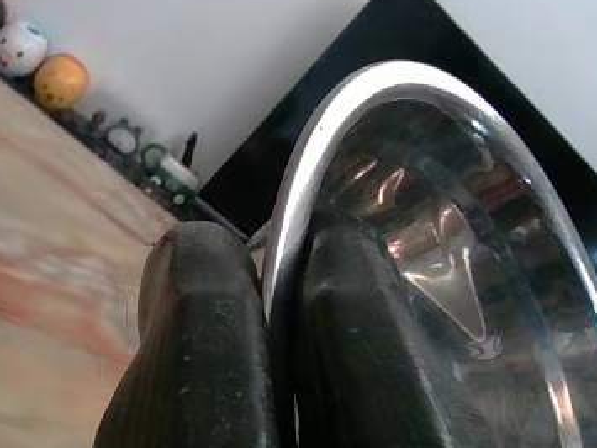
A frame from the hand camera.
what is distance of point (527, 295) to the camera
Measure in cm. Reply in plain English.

From where the picture was taken, point (527, 295) is about 19.4 cm away.

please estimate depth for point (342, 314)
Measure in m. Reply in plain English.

Point (342, 314) appears at a camera distance of 0.073 m.

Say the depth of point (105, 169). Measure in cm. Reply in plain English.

Measured from the camera, point (105, 169) is 79.8 cm away.

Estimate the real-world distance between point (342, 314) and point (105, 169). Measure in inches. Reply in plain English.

Measured point to point, point (342, 314) and point (105, 169) are 30.2 in apart.

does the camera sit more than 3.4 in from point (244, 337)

No

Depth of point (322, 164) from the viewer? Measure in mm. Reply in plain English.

The camera is separated from point (322, 164) by 100 mm.

